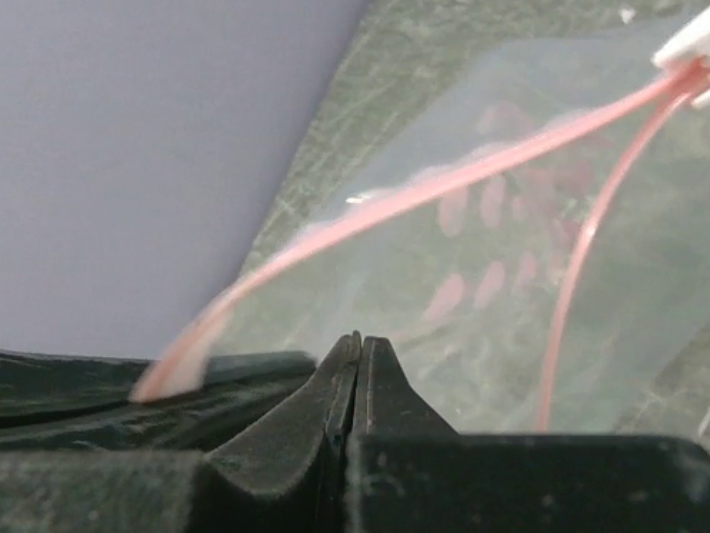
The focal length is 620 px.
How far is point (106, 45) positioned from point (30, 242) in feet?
0.656

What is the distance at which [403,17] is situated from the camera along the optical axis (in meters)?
0.636

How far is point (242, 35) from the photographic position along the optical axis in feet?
2.131

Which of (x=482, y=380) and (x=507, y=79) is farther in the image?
(x=507, y=79)

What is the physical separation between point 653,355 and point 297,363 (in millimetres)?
285

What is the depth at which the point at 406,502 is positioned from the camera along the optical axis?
0.105ft

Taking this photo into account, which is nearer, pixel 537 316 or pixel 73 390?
pixel 73 390

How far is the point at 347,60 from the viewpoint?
0.686m

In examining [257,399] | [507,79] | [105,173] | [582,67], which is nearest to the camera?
[257,399]

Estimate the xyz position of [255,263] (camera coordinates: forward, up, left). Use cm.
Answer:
(70.8, 0.3, 11.2)

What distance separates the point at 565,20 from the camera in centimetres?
48.3

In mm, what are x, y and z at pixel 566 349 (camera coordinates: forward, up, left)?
(404, -55, -141)

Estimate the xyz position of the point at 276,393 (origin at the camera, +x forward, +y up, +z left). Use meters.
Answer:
(0.146, -0.030, 0.018)

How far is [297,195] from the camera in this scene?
2.248 ft

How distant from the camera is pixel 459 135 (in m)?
0.532

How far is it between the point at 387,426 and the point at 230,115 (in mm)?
629

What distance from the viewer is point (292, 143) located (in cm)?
71.7

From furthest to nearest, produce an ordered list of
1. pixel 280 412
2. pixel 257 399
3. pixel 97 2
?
pixel 97 2 > pixel 257 399 > pixel 280 412

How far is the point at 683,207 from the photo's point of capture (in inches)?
14.70

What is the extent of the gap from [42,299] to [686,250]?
1.909 ft

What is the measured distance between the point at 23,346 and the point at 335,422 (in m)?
0.645

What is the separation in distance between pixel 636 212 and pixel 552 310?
85mm

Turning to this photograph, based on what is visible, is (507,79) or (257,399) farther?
(507,79)
